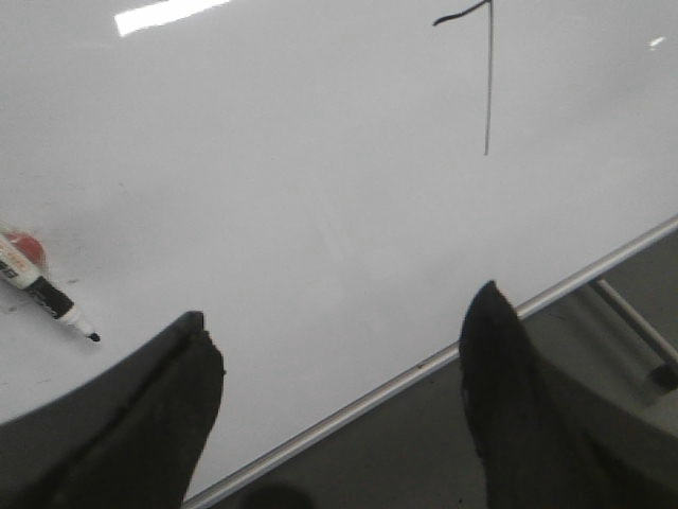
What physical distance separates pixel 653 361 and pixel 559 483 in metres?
1.377

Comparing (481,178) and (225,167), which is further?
(481,178)

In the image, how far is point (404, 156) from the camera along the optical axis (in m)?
0.413

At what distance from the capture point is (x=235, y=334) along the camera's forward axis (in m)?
0.401

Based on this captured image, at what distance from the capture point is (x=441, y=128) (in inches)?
16.51

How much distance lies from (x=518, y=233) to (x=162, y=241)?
1.035 feet

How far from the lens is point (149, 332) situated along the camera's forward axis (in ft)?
1.223

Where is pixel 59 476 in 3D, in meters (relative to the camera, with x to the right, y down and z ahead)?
(-0.033, 0.029, 0.062)

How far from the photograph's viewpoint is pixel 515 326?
0.333 ft

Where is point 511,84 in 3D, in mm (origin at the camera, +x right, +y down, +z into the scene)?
(141, -121, 431)

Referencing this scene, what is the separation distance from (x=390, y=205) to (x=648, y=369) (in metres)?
1.098

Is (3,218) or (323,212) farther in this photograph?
(323,212)

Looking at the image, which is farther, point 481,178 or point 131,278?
point 481,178

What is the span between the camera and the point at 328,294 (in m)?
0.423

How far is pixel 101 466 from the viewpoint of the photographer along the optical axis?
0.070 m

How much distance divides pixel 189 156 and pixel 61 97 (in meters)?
0.080

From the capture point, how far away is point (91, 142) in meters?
0.321
